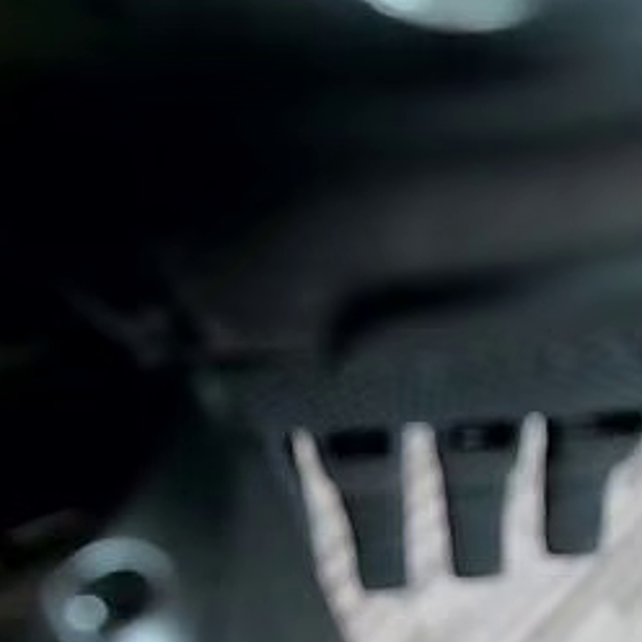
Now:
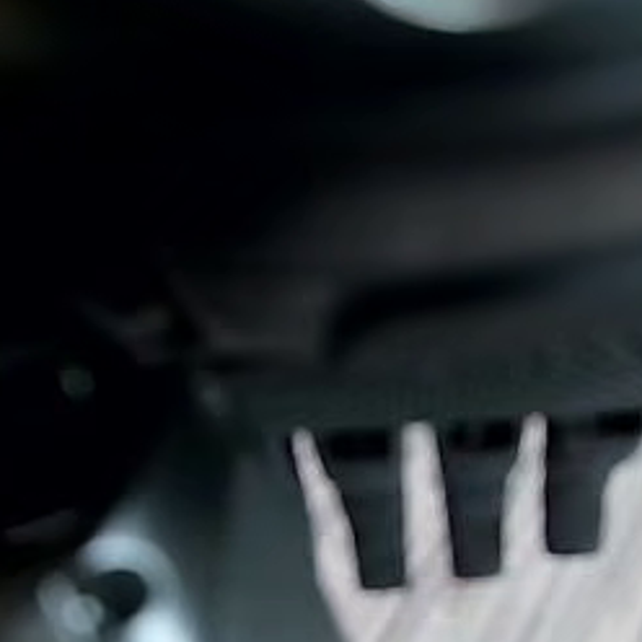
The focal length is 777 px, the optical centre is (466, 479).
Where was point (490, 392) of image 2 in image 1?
on the gripper
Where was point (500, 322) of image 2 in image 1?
on the gripper
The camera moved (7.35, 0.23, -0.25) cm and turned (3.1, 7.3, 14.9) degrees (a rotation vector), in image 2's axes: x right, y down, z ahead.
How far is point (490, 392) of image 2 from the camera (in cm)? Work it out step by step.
In image 1: it moves with the camera, so can't triangulate
Depth ≈ 7.1 cm
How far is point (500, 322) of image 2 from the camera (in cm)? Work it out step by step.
In image 1: it moves with the camera, so can't triangulate
Depth ≈ 5.8 cm
